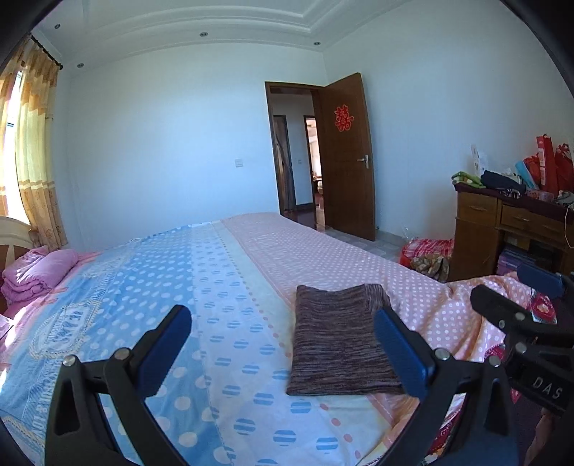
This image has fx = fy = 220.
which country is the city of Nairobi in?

Nairobi is in Kenya.

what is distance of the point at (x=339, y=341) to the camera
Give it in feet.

1 ft

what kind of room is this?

It looks like a bedroom.

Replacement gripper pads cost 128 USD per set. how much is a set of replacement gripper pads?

128 USD

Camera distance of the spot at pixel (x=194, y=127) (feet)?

7 ft

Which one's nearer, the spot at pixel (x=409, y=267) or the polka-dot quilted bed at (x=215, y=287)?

the polka-dot quilted bed at (x=215, y=287)

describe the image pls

A dark folded cloth lies on a bed with blue and pink patterned covers, with black gripper fingers in front and an open brown door behind.

